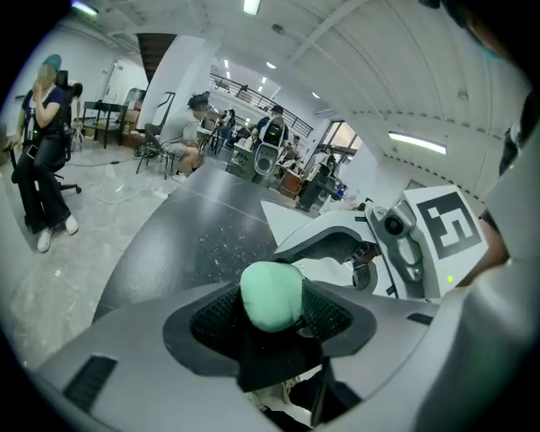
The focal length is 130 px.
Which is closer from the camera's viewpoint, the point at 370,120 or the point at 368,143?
the point at 370,120

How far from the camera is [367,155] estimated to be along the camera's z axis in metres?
3.685

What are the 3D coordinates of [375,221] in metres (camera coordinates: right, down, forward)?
(0.108, 0.003, 0.112)

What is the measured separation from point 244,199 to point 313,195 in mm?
286

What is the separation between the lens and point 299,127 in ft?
21.152

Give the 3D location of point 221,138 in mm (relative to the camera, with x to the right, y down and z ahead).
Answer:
(-1353, -2131, 2961)

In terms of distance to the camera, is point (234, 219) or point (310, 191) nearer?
point (234, 219)

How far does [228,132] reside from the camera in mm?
3062

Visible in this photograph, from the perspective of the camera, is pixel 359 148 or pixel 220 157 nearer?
pixel 220 157

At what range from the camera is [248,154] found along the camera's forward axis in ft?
7.213

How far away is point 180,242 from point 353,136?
6941mm

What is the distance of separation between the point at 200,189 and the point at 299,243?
0.231 metres

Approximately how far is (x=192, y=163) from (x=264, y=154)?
46.19 inches

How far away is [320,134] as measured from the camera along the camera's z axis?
6.557 metres

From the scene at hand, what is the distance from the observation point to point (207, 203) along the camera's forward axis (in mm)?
219

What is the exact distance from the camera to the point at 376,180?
3.347 meters

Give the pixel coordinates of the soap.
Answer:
(272, 295)

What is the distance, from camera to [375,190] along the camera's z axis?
336.0 centimetres
